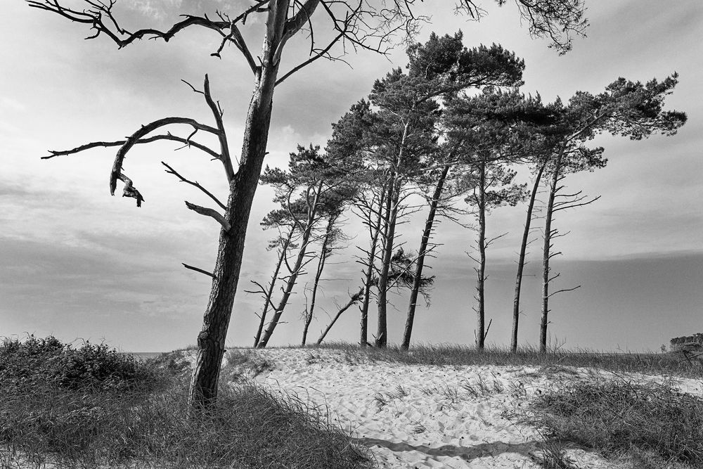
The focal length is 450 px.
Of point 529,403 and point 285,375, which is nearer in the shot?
point 529,403

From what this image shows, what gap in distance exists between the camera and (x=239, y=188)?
20.6ft

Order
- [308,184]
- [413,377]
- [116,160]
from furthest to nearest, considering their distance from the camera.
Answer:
1. [308,184]
2. [413,377]
3. [116,160]

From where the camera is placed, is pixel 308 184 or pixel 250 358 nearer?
pixel 250 358

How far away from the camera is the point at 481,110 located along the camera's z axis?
16.1 metres

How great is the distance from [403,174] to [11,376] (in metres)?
12.2

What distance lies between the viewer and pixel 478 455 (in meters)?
5.88

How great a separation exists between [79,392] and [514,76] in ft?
55.6

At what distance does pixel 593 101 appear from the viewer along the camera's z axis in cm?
1745

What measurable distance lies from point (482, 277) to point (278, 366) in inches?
333

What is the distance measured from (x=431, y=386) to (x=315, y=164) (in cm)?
1413

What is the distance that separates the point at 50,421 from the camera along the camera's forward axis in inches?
221

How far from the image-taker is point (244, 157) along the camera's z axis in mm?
6410

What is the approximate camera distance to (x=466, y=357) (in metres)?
11.4

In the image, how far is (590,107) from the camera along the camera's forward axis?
17469 millimetres

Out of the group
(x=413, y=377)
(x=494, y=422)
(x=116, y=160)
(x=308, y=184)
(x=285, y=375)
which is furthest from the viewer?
(x=308, y=184)

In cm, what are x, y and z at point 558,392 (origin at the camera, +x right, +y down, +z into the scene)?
(341, 261, 741)

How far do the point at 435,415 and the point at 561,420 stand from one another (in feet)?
6.07

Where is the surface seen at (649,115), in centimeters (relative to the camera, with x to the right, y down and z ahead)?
(1102, -439, 1661)

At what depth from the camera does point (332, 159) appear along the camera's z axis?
20203mm

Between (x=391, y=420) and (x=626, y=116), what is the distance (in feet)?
50.8

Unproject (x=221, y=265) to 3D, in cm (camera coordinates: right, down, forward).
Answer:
(-178, 42, 612)

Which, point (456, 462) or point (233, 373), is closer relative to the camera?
point (456, 462)
